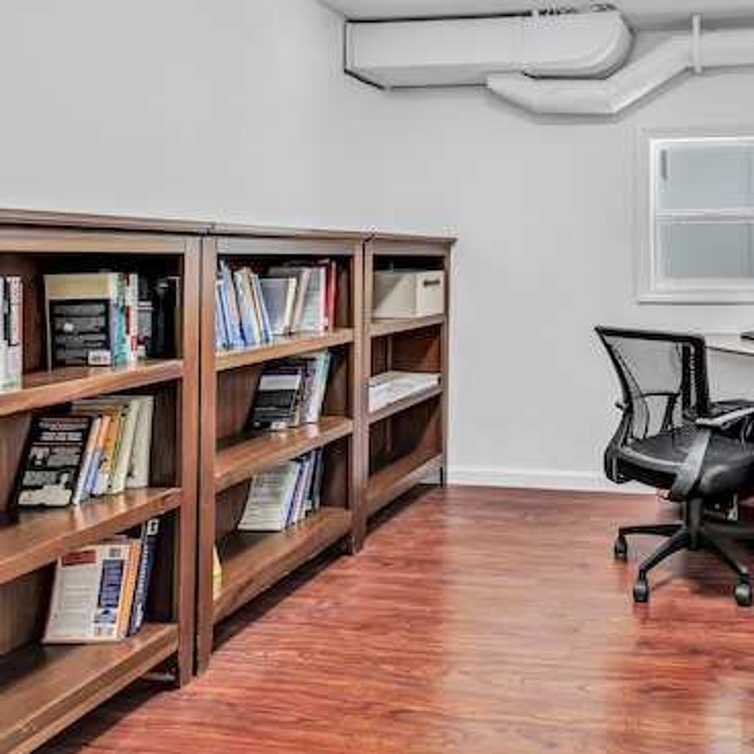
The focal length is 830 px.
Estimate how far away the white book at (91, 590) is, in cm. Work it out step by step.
Edge pixels: (91, 543), (91, 643)
True span ≈ 26.7 cm
Span in pixels = 643 - 543 = 100 px
Depth = focal length · true span / span in pixels = 830 · 26.7 / 100 = 221.6 cm
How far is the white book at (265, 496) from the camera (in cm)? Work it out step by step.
Edge pixels: (288, 461), (274, 532)
True span ≈ 27.8 cm
Span in pixels = √((288 - 274)² + (532 - 461)²) = 72 px
Depth = focal length · true span / span in pixels = 830 · 27.8 / 72 = 320.5 cm
